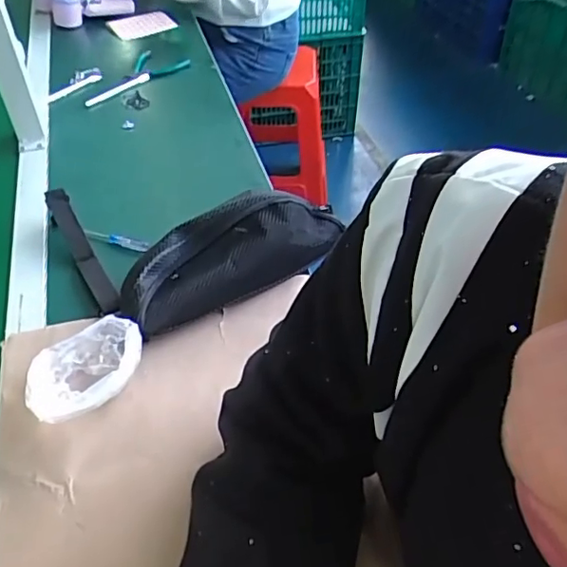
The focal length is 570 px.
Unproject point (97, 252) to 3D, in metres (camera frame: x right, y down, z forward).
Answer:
(-0.224, -0.038, 0.689)

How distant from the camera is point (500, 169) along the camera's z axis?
0.863 ft

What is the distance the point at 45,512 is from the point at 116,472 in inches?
2.35

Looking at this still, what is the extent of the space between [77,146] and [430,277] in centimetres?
72.5

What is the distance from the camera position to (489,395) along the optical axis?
9.95 inches

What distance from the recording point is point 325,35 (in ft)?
6.62

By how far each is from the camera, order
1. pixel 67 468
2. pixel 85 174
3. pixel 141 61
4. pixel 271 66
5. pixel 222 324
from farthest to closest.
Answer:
pixel 271 66 > pixel 141 61 > pixel 85 174 > pixel 222 324 > pixel 67 468

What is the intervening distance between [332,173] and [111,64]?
3.743 feet

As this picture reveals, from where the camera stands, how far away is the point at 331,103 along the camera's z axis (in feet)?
7.27

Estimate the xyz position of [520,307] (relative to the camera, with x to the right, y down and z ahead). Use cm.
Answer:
(9.8, 1.0, 23.8)

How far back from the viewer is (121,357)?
0.54m

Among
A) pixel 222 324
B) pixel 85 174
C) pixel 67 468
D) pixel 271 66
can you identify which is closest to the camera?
pixel 67 468

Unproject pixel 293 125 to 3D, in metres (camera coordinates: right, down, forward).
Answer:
(0.039, -0.584, 2.124)

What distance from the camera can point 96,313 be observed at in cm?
62.5

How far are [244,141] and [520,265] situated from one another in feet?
2.27

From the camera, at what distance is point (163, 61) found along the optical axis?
1.08 m

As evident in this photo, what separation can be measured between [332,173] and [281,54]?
75.9 centimetres

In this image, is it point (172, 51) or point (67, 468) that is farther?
point (172, 51)

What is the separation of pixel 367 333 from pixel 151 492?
26.3cm

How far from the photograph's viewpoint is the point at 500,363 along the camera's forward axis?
0.808 feet

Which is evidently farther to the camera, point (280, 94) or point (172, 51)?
point (280, 94)

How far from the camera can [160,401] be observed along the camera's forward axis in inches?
20.85

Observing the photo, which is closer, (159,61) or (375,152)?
(159,61)
